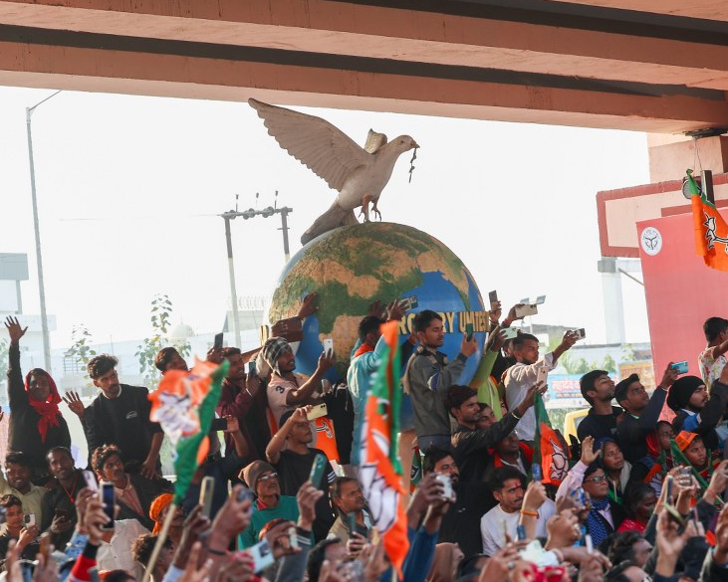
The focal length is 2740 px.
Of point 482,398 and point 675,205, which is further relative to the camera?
point 675,205

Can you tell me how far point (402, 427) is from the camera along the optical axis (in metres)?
18.3

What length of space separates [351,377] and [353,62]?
684cm

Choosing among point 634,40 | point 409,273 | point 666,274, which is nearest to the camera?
point 409,273

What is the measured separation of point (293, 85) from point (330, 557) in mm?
11694

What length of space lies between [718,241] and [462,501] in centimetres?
983

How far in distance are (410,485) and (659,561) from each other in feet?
21.6

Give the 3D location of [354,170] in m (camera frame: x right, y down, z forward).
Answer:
(-0.08, -0.96, 21.92)

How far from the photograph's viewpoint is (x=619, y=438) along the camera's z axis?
18.5 m

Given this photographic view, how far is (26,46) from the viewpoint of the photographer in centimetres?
1996

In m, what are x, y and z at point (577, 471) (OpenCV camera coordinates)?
(1.26, 1.07, 16.21)

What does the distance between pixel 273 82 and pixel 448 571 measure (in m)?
9.89

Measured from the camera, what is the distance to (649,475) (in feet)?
59.2

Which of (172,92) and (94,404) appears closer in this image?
(94,404)

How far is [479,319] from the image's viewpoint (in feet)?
67.2

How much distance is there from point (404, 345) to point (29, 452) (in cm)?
255

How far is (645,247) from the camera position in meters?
30.9

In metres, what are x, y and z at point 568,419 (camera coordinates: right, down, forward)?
(2.14, 1.35, 28.78)

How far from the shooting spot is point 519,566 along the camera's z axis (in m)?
9.70

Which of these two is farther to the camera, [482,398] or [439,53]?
[439,53]

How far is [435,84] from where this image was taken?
25.0m

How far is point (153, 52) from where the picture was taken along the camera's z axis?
70.1ft

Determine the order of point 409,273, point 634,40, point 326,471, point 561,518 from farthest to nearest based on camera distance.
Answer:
point 634,40 > point 409,273 > point 326,471 > point 561,518
